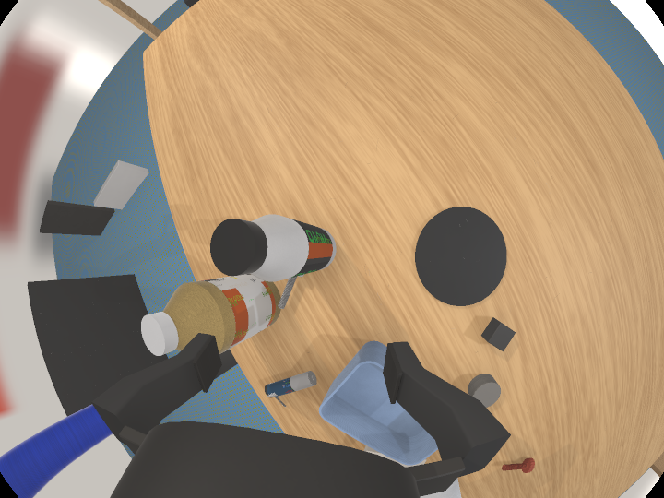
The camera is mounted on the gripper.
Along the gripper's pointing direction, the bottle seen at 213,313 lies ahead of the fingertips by 5 centimeters.
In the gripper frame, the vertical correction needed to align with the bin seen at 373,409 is 15 centimeters down.
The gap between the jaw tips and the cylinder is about 21 centimeters.
